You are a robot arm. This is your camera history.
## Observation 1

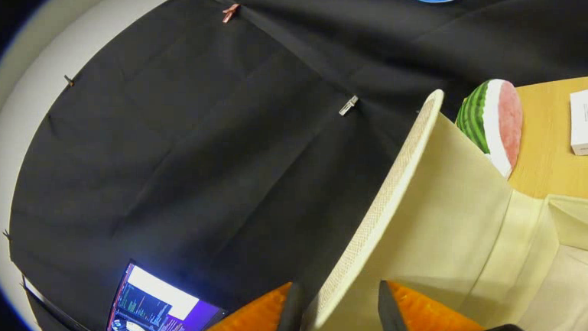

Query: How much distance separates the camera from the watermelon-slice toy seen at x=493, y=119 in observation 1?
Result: 36.5 centimeters
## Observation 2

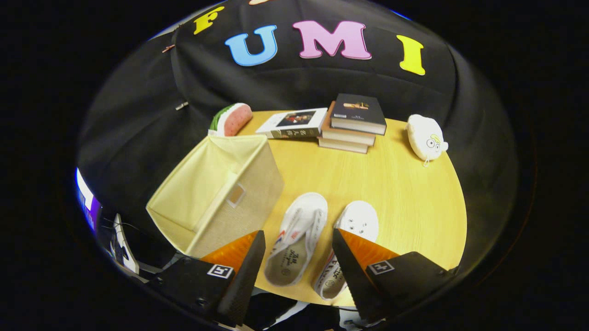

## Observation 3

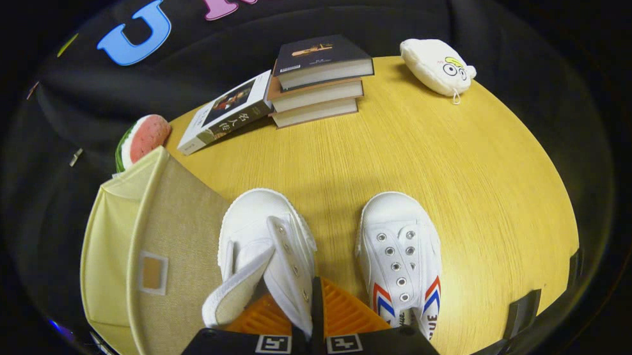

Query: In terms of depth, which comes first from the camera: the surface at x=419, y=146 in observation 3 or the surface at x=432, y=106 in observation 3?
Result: The surface at x=419, y=146 in observation 3
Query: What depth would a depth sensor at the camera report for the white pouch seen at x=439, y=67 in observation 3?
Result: 30.5 centimeters
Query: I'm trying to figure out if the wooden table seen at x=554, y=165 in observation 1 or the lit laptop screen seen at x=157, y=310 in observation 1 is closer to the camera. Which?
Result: The wooden table
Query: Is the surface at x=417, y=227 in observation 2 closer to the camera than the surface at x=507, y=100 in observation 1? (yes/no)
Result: Yes
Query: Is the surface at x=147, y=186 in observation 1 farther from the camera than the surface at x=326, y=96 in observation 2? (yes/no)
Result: Yes
